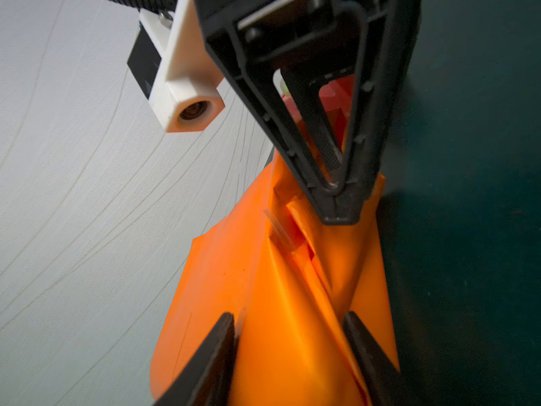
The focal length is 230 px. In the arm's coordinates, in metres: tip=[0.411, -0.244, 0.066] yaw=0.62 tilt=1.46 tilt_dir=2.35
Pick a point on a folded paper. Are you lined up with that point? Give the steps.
Folded paper: at (283, 283)
Going straight down, the gripper lands at: (380, 361)
Gap right in the picture ≈ 0.028 m, ignoring height (the point only appears left of the landing spot because of the viewpoint)
Gap up in the picture ≈ -0.003 m
Picture right, in the arm's axes = (cos(yaw), sin(yaw)) = (cos(0.62), sin(0.62)) = (0.814, 0.581)
Picture up, in the arm's axes = (-sin(yaw), cos(yaw)) = (-0.581, 0.814)
Move = gap right × picture right + gap up × picture up = 0.028 × (0.814, 0.581) + (-0.003) × (-0.581, 0.814) = (0.025, 0.014) m
New position = tip + move = (0.411, -0.244) + (0.025, 0.014) = (0.436, -0.230) m
Length of the move = √(0.025² + 0.014²) = 0.029 m
Lined up (within 0.02 m)? 0.029 ≥ 0.02, so no
